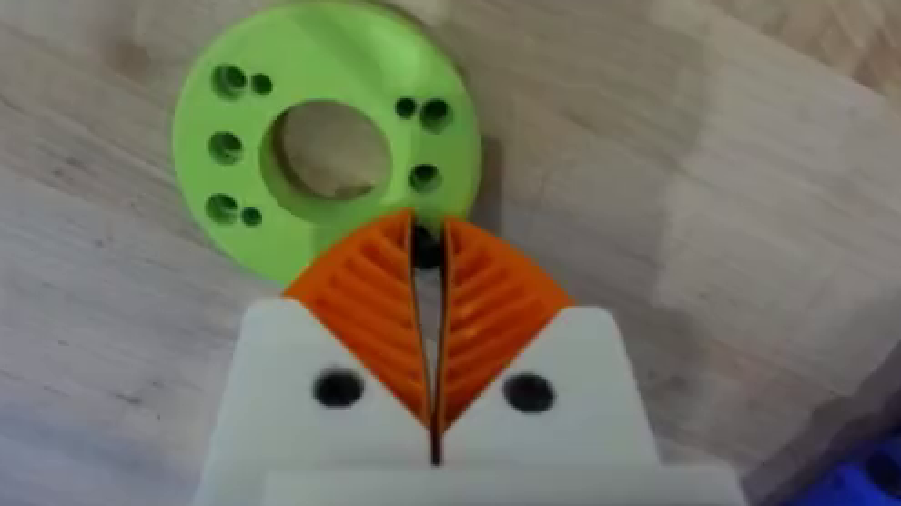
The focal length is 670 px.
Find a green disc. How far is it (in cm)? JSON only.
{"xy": [328, 48], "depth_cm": 18.1}
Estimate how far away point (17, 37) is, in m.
0.201
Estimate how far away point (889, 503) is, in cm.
22.2
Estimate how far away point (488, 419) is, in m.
0.129
